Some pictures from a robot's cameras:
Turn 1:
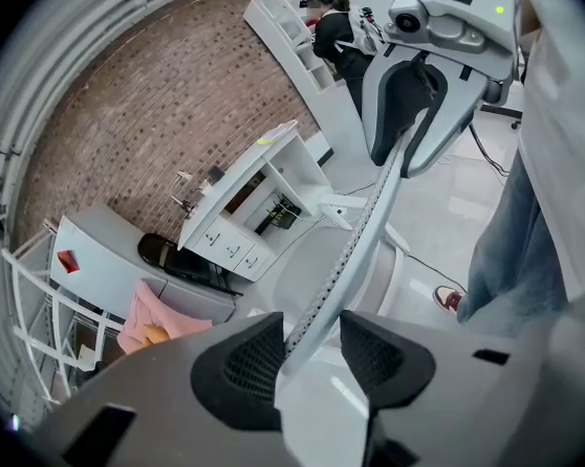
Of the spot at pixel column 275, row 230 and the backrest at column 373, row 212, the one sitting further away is the spot at pixel column 275, row 230.
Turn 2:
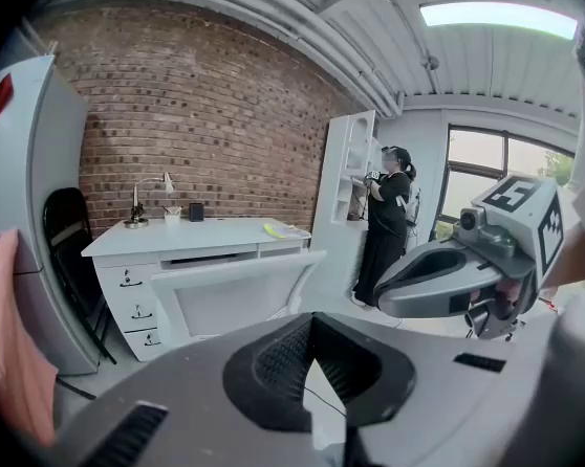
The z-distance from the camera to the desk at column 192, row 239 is 73 cm.
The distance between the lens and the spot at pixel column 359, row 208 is 229 cm.
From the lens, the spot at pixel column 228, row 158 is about 114 cm away.
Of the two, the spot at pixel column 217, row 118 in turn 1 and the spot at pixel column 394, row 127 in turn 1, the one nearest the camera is the spot at pixel column 394, row 127 in turn 1.
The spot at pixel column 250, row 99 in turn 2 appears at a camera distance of 106 cm.
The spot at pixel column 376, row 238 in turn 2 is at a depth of 122 cm.
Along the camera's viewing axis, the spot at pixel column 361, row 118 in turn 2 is 122 cm out.
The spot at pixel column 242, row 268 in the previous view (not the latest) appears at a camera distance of 130 cm.
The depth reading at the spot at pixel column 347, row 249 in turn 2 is 146 cm.
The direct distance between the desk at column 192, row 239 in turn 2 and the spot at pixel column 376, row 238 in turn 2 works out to 130 cm.
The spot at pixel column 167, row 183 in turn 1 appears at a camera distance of 120 cm.
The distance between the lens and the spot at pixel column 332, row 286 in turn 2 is 162 cm.
